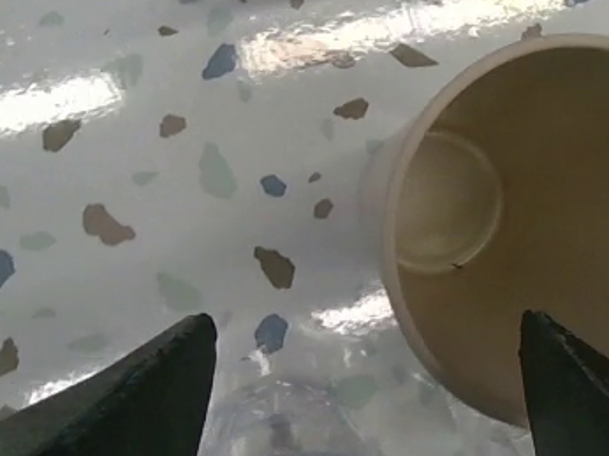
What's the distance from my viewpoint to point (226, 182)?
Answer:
about 26.2 centimeters
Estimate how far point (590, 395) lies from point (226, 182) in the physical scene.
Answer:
about 18.7 centimeters
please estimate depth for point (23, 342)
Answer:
about 26.3 centimeters
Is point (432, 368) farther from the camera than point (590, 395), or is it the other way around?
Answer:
point (432, 368)
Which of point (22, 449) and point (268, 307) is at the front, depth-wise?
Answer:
point (22, 449)
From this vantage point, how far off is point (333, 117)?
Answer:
about 26.2 centimeters
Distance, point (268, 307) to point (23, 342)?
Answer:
about 8.7 centimeters
